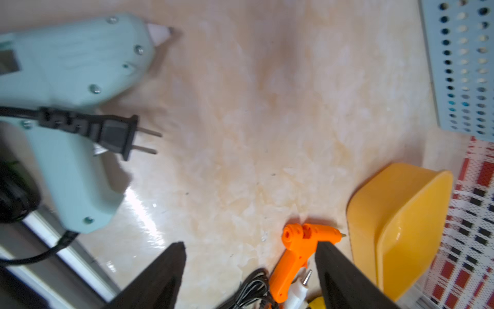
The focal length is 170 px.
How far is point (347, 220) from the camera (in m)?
0.292
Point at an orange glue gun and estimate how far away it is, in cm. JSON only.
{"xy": [301, 237], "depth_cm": 22.7}
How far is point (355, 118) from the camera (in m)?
0.231
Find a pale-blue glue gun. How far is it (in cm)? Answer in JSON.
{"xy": [69, 66], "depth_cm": 9.5}
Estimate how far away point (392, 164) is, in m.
0.290
